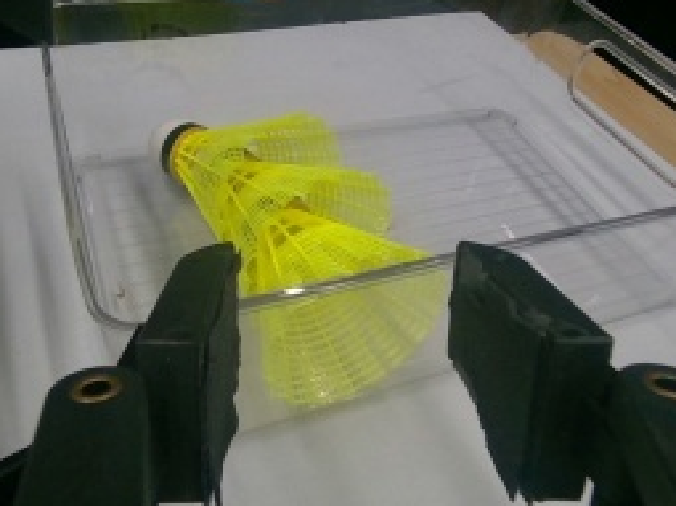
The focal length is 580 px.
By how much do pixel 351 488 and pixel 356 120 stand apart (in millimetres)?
204

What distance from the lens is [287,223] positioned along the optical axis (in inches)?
7.19

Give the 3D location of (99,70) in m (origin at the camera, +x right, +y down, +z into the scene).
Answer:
(-0.101, -0.077, 0.235)

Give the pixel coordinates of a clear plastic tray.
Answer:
(664,94)

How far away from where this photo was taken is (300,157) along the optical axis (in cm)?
21.5

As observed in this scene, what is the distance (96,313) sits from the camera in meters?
0.107

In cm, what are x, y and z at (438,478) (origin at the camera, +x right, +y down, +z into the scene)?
(3.3, 7.5, 19.4)

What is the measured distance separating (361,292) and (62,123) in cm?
10.1

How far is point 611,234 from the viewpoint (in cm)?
17.9

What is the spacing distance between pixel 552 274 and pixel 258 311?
10.1cm

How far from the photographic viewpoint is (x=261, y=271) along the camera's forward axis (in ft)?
0.597

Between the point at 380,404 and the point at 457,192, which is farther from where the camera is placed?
the point at 457,192

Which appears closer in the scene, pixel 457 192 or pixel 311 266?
pixel 311 266

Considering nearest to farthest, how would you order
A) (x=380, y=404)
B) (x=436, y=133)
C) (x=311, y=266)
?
(x=311, y=266) < (x=380, y=404) < (x=436, y=133)

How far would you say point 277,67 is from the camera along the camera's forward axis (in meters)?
0.272

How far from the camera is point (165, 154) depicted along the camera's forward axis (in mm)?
241

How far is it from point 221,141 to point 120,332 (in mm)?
122

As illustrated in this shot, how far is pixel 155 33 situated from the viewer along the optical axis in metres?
0.231
